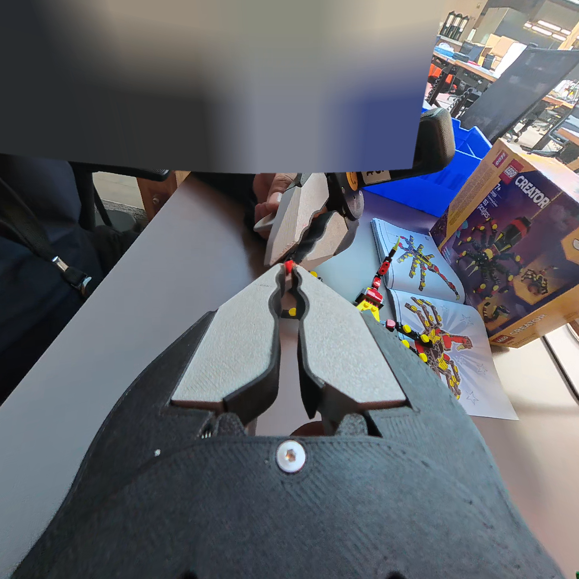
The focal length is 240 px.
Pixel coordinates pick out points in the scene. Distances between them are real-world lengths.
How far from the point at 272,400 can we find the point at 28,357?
1.033 feet

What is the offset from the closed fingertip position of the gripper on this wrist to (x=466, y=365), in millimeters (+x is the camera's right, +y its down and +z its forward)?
(180, 91, 93)

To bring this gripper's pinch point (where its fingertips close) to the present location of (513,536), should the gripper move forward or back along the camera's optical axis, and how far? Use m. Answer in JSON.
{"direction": "back", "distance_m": 0.110}

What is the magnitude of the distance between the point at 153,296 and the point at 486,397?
0.32 meters

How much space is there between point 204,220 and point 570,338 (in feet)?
1.56

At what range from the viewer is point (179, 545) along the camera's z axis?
0.04 meters

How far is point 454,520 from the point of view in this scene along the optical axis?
42 millimetres

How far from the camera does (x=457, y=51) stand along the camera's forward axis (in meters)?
4.07

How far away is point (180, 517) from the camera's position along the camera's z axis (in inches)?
1.64

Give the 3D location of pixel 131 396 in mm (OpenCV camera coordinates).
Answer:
(-42, 28, 65)

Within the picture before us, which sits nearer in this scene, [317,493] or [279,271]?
[317,493]

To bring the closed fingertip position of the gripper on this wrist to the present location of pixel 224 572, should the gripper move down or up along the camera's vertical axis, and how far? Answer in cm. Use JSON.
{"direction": "down", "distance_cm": 5.7}

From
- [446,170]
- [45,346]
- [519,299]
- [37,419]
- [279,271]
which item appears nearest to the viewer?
[279,271]

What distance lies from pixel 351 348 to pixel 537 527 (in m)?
0.24

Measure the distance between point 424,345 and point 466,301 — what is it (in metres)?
0.10

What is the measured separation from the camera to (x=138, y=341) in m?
0.19

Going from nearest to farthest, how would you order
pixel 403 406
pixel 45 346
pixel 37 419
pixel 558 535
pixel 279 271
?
pixel 403 406, pixel 279 271, pixel 37 419, pixel 558 535, pixel 45 346

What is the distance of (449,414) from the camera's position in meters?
0.06

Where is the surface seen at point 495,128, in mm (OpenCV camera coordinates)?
(972, -758, 1147)

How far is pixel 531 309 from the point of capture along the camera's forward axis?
222 mm

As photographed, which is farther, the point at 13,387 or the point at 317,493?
the point at 13,387

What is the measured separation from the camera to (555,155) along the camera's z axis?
316.4 cm

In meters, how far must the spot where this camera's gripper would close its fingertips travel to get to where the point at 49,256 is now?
0.24

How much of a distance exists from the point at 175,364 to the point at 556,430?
13.27 inches

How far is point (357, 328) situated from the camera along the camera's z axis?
8.8 cm

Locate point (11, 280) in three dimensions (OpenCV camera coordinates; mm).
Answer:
(-256, -8, 224)

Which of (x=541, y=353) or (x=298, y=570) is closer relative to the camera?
(x=298, y=570)
